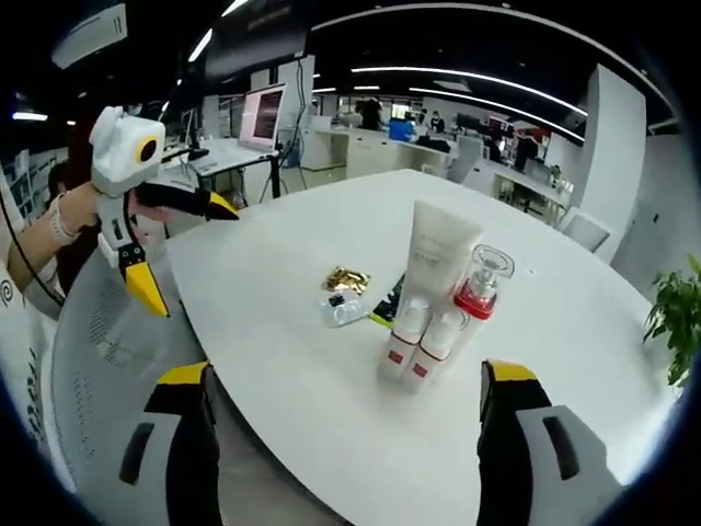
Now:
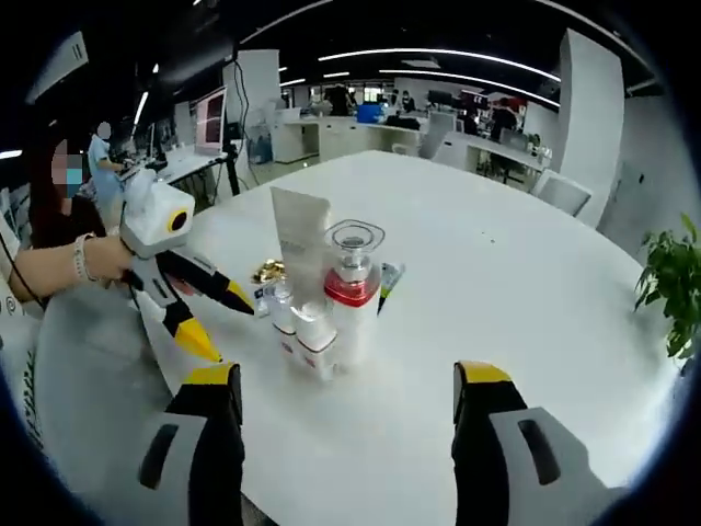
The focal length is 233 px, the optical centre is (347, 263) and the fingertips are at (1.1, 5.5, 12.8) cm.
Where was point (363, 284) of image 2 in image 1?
[487, 301]
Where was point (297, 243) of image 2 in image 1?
[433, 258]
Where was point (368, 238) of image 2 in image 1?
[503, 264]
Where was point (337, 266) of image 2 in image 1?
[472, 283]
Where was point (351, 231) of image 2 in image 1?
[489, 255]
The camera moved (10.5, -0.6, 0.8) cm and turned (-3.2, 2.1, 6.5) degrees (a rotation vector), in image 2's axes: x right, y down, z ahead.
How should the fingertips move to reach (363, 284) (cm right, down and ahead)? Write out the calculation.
Match in image 1: (487, 301)
Lens distortion: too large to triangulate
Depth by eye ≈ 16.7 cm
Right of the camera = (x - centre x) * depth / focal length = (363 - 347) * 16.7 / 233 = 1.1 cm
Down from the camera = (y - centre y) * depth / focal length = (284 - 263) * 16.7 / 233 = 1.5 cm
From the fingertips = (right, down, depth) - fingertips = (1.1, 1.5, 16.7) - (1.1, 5.5, 12.8) = (0.0, -4.0, 3.9) cm
Between the fingers? no
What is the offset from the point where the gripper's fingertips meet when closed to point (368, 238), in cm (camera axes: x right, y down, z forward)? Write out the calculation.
Match in image 1: (503, 264)
Lens distortion: too large to triangulate
Depth by eye ≈ 15.3 cm
Right of the camera = (x - centre x) * depth / focal length = (368 - 347) * 15.3 / 233 = 1.4 cm
Down from the camera = (y - centre y) * depth / focal length = (238 - 263) * 15.3 / 233 = -1.6 cm
From the fingertips = (right, down, depth) - fingertips = (1.4, -1.6, 15.3) - (1.1, 5.5, 12.8) = (0.3, -7.1, 2.5) cm
Between the fingers? no
